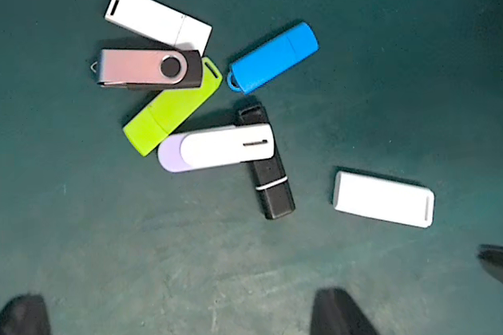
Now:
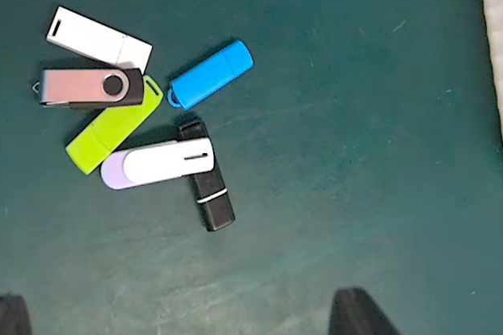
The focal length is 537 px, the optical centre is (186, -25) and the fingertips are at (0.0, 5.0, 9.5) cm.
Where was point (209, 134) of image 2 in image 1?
[270, 120]
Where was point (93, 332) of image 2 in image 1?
[148, 312]
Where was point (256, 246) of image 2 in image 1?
[317, 236]
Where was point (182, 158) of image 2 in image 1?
[241, 143]
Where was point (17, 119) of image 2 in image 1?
[74, 98]
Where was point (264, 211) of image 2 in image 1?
[327, 201]
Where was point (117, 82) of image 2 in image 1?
[175, 64]
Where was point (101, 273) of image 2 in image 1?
[157, 254]
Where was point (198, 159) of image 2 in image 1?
[258, 145]
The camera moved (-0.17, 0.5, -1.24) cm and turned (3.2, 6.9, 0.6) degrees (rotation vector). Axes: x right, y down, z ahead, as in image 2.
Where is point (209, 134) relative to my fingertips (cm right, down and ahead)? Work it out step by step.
In image 1: (270, 120)
Lens distortion: small
With the camera's turn undone = (270, 120) rotated by (-3.2, -6.9, -0.6) degrees = (207, 150)
Disparity in y = 150 - 134 = 16 px
Pixels from centre = 150 - (-25) = 175 px
Depth = (focal length · move down - pixels from centre · move ahead) / disparity = (537 · 0.5 - 175 · (-1.24)) / 16 = (268.5 - (-217)) / 16 = 485.5 / 16 = 30.3 cm
Right of the camera ≈ 1.3 cm
Down from the camera ≈ 8.4 cm
From the fingertips = (right, down, depth) - fingertips = (1.3, 8.4, 30.3) - (0.0, 5.0, 9.5) = (1.3, 3.4, 20.8) cm
Between the fingers? no
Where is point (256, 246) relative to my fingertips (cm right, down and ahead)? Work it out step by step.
In image 1: (317, 236)
Lens distortion: small
With the camera's turn undone = (317, 236) rotated by (-3.2, -6.9, -0.6) degrees = (256, 267)
Disparity in y = 267 - 246 = 21 px
Pixels from centre = 267 - (-25) = 292 px
Depth = (focal length · move down - pixels from centre · move ahead) / disparity = (537 · 0.5 - 292 · (-1.24)) / 21 = (268.5 - (-362.08)) / 21 = 630.58 / 21 = 30.0 cm
Right of the camera ≈ 3.9 cm
Down from the camera ≈ 14.1 cm
From the fingertips = (right, down, depth) - fingertips = (3.9, 14.1, 30.0) - (0.0, 5.0, 9.5) = (3.9, 9.1, 20.5) cm
Between the fingers? no
